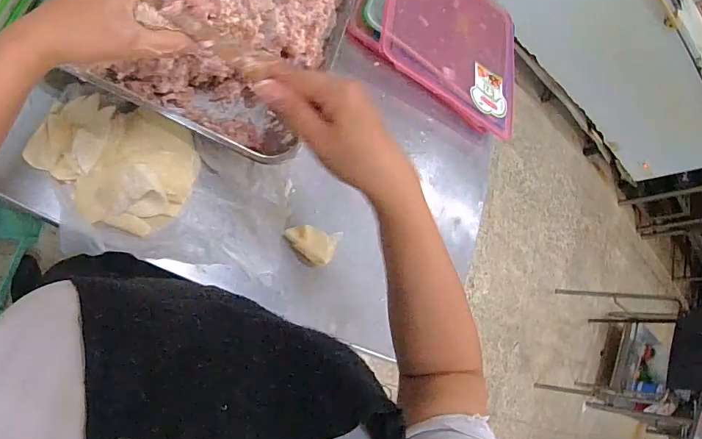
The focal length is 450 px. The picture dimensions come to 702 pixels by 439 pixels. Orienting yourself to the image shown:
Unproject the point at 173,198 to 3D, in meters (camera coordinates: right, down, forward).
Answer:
(-0.198, -0.023, 0.479)

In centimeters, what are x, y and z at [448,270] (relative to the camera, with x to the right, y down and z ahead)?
(8.3, 4.1, 37.1)

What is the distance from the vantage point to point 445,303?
37.2 cm

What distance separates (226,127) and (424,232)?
0.277 metres

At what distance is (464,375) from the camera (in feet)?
1.311

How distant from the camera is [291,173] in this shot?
575 mm

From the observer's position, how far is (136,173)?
433 mm

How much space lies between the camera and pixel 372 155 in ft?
1.061

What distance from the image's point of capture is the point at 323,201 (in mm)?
599

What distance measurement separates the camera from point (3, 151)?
0.389m

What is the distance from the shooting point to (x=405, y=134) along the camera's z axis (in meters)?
0.669

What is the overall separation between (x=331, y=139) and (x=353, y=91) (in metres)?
0.038

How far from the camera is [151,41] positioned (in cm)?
24.8

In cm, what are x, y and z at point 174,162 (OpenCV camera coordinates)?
(-19.6, -6.4, 47.6)
